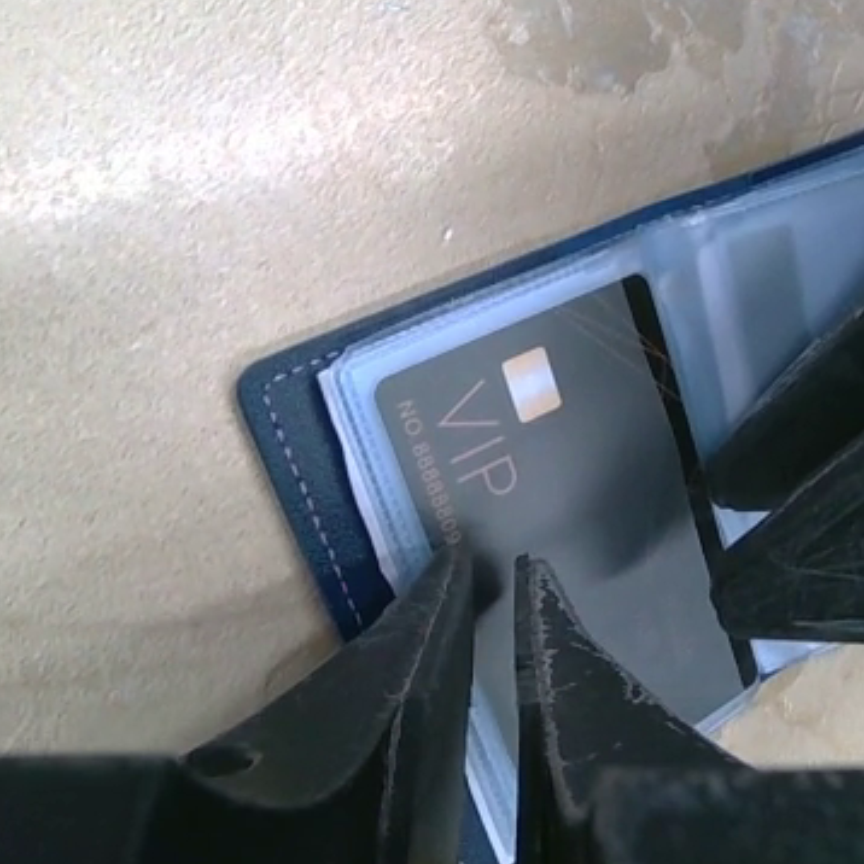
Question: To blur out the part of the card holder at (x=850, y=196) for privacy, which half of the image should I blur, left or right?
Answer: Right

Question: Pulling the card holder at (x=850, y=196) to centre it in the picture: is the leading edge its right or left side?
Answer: Left

